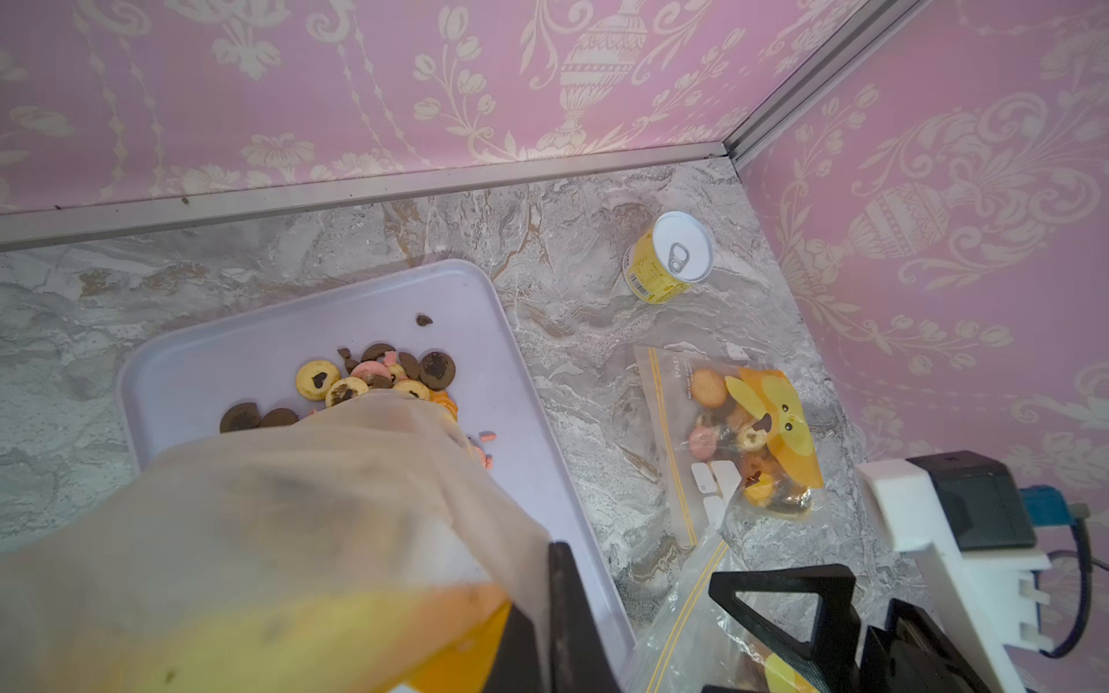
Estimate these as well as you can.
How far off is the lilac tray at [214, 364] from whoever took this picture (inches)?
Its depth is about 11.1 in.
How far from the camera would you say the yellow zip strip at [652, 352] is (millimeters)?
Looks like 418 mm.
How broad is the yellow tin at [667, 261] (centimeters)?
It measures about 6.9 cm.
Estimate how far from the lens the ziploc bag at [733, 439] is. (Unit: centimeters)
The depth is 40.2 cm.
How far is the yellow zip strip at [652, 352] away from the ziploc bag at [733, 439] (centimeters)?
Roughly 11.6 cm.
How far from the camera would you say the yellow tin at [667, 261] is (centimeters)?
About 39.0 cm.
